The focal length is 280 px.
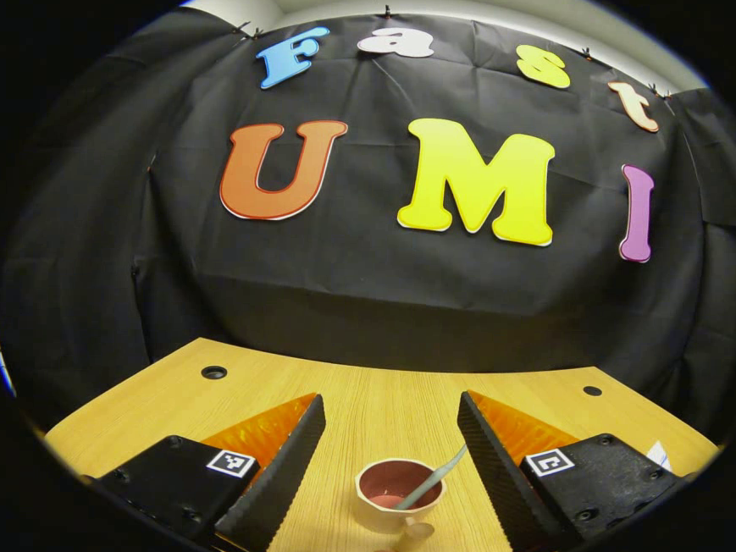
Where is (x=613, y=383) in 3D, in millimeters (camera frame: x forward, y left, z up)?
(412, -608, -300)

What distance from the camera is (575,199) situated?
47.6 cm

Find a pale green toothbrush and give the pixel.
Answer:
[435,479]

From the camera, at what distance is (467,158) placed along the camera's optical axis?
1.643 feet

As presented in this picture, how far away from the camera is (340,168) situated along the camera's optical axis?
52.3 centimetres

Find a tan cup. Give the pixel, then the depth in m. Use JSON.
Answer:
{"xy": [400, 495], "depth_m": 0.188}

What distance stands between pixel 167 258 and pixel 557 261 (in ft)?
3.073

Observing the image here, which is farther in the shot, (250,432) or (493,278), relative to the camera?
(493,278)

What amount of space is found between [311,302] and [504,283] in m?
0.395

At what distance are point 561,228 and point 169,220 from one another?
0.931 m

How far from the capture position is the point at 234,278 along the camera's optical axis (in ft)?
1.791

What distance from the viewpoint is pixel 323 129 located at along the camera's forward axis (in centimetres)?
52.0

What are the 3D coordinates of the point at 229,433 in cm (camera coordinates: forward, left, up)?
(8.7, 6.2, -7.5)

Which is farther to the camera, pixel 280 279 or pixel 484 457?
pixel 280 279

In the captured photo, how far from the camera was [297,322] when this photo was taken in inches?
21.32

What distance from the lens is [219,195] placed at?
544 mm

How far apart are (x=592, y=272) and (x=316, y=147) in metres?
0.705

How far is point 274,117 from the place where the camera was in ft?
1.722

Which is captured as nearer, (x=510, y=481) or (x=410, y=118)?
(x=510, y=481)
